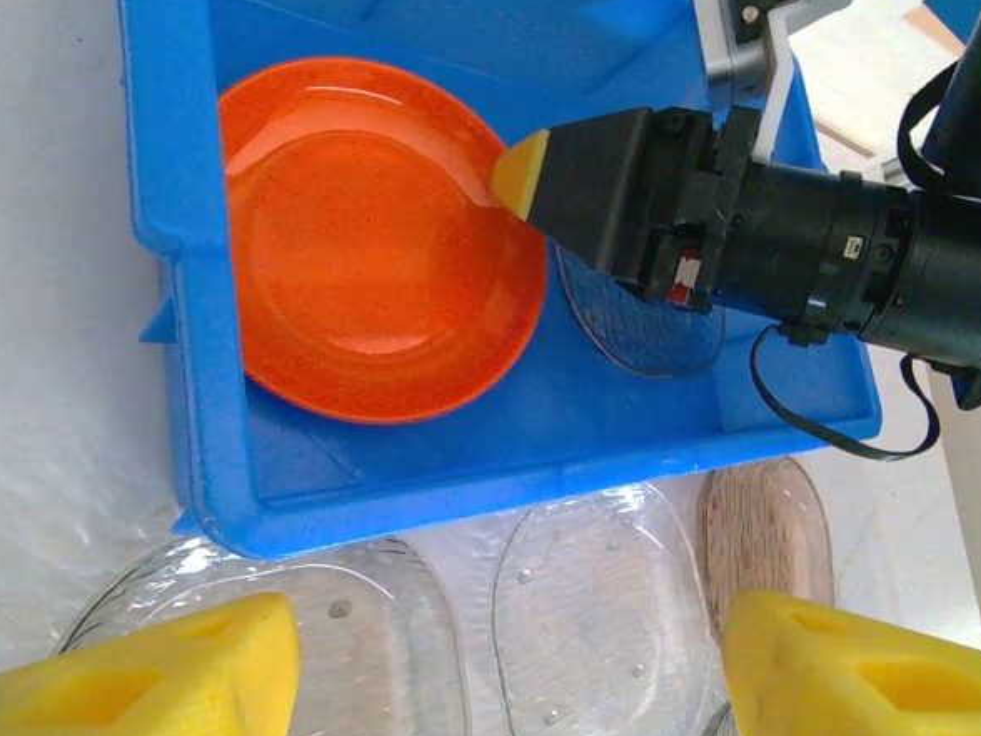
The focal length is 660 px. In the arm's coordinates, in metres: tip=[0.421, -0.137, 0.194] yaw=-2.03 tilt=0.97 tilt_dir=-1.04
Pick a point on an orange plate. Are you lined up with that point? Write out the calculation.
Orange plate: pixel (366, 251)
Spot straight below the gripper: (194, 609)
Error right in the picture ~ 0.044 m
Error up in the picture ~ 0.141 m
Picture right, in the arm's axes = (cos(yaw), sin(yaw)) = (cos(-2.03), sin(-2.03)) = (-0.443, -0.896)
Picture up, in the arm's axes = (-sin(yaw), cos(yaw)) = (0.896, -0.443)
Move = error right * picture right + error up * picture up = 0.044 * (-0.443, -0.896) + 0.141 * (0.896, -0.443) = (0.107, -0.102) m
Goal = tip + move = (0.421, -0.137) + (0.107, -0.102) = (0.528, -0.239) m
Distance to move = sqrt(0.107**2 + (-0.102)**2) = 0.148 m
Lined up (within 0.02 m)? 0.148 >= 0.02, so no
